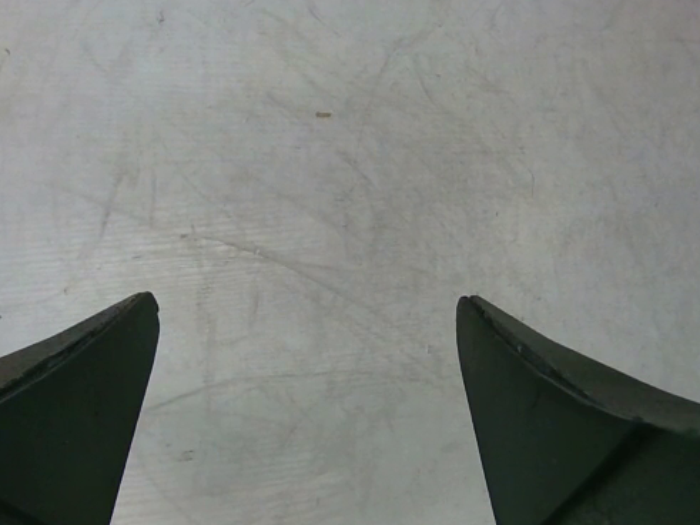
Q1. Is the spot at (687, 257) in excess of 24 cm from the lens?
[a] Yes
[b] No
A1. a

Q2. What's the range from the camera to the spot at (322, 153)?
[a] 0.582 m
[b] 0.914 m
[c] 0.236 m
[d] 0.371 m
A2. d

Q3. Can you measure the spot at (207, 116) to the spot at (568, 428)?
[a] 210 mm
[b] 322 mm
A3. b

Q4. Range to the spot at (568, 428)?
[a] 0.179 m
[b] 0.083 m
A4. b

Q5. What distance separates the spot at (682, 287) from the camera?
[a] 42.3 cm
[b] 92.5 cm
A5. a

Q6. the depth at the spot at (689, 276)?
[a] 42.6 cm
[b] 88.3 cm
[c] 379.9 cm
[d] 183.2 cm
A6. a

